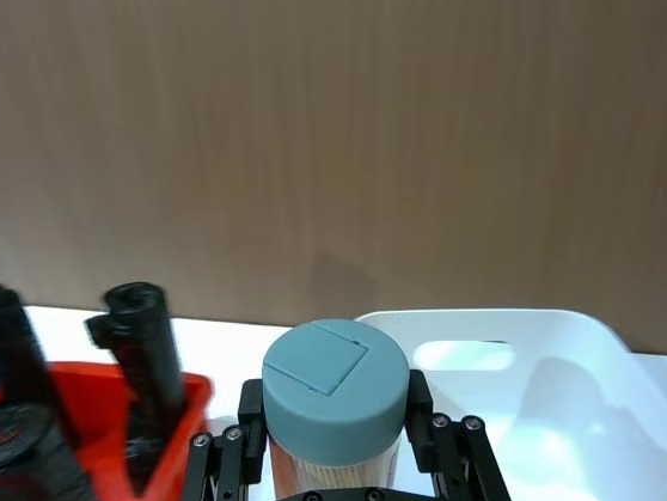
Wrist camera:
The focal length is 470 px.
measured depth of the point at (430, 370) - 39.2 centimetres
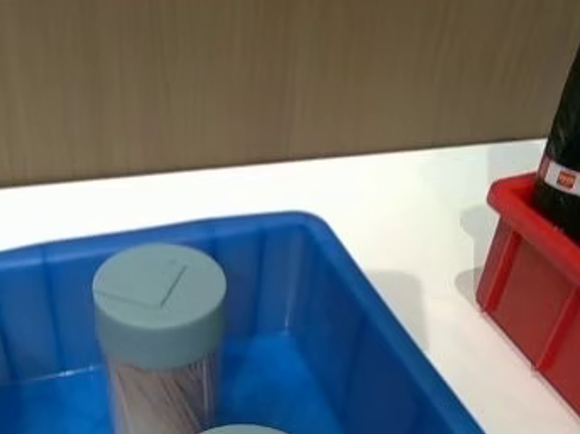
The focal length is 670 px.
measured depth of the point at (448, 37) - 49.8 centimetres
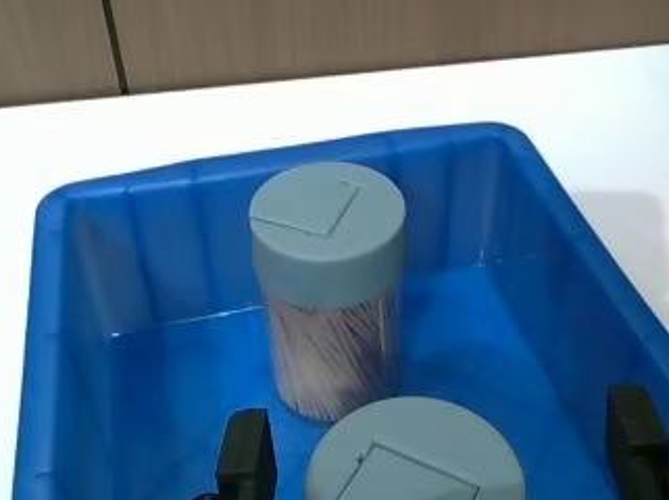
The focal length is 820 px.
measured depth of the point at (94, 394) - 27.1 centimetres
